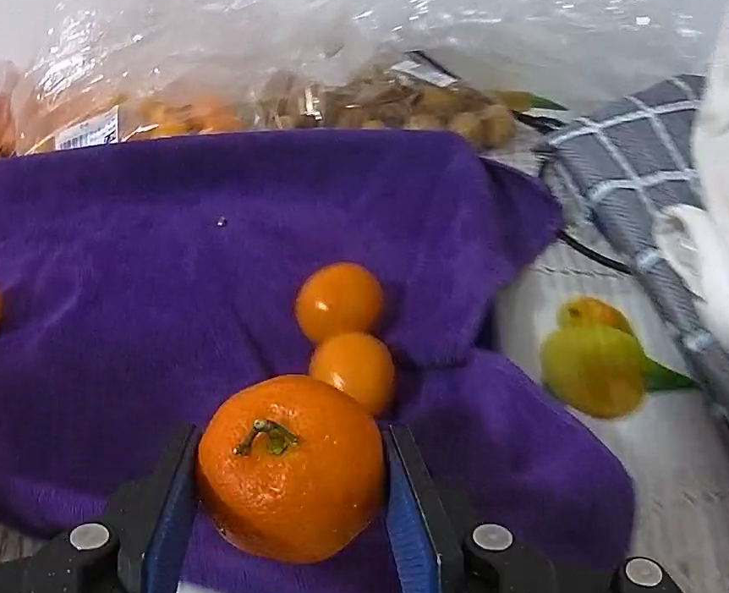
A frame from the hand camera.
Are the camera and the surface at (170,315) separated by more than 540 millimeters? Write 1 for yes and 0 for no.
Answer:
0
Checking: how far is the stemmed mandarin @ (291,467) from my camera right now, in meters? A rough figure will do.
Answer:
0.09 meters
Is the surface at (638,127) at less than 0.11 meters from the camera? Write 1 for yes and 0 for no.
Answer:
0
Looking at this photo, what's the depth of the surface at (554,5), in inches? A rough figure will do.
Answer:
9 inches
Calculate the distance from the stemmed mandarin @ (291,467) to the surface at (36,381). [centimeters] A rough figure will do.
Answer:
17 centimeters
